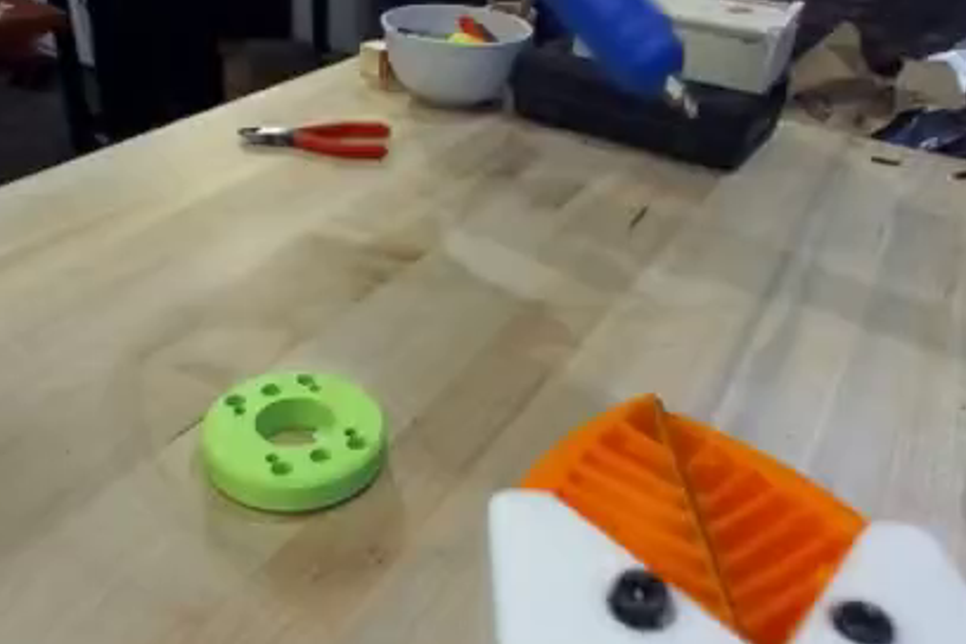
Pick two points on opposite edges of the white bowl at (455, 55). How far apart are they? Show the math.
Real size: about 12.5 cm
Edge pixels: (389, 55), (517, 55)
Size in pixels = 517 - 389 = 128 px
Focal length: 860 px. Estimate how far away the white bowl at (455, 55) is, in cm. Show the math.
Distance from the camera = focal length * real size / size in pixels = 860 * 12.5 / 128 = 84.0 cm
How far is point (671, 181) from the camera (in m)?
0.759
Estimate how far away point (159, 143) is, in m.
0.751
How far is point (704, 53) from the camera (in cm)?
77.2
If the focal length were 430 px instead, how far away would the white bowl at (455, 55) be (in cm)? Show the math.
Distance from the camera = focal length * real size / size in pixels = 430 * 12.5 / 128 = 42.0 cm
